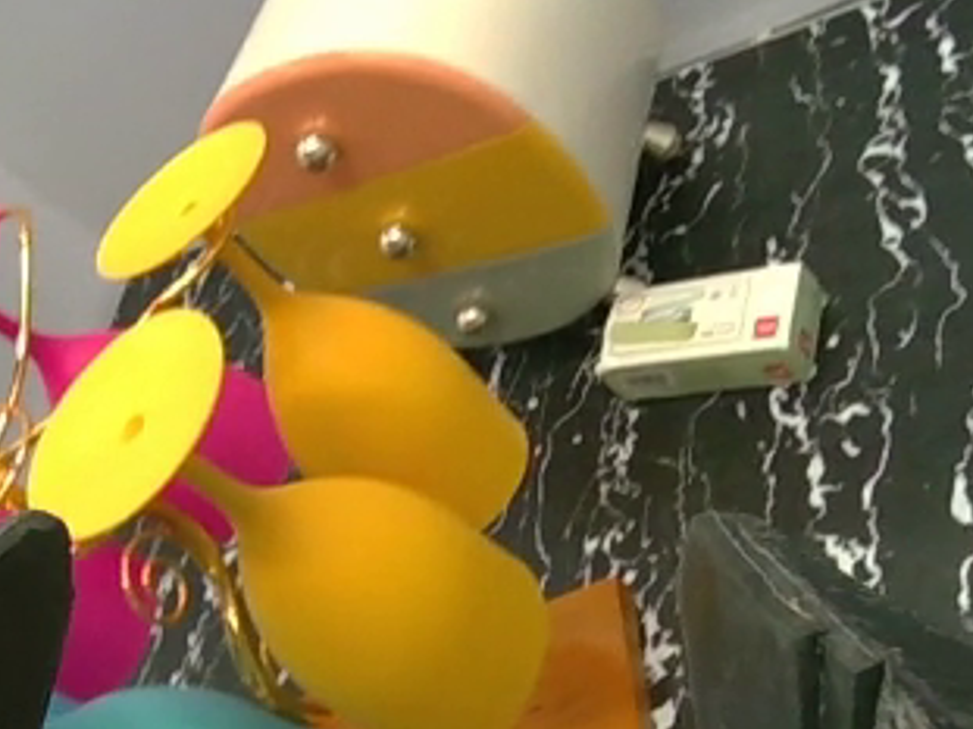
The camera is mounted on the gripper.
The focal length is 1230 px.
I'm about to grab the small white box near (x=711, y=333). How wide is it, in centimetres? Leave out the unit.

6.2

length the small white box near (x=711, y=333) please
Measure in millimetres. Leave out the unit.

117

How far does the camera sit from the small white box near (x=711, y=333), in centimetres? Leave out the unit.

64.5

